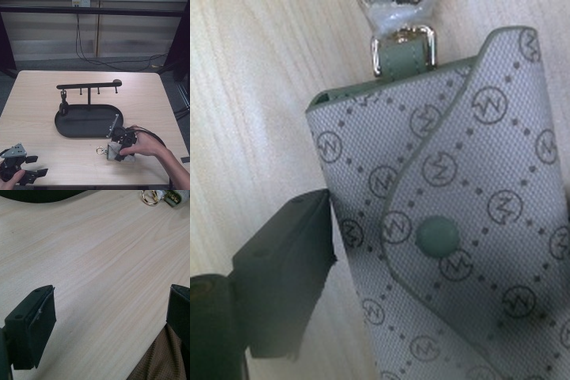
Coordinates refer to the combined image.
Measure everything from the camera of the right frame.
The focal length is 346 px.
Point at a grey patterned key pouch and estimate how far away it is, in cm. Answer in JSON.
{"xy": [457, 230], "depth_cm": 8.4}
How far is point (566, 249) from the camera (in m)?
0.088
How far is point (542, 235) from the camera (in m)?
0.084
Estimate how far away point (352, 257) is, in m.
0.099
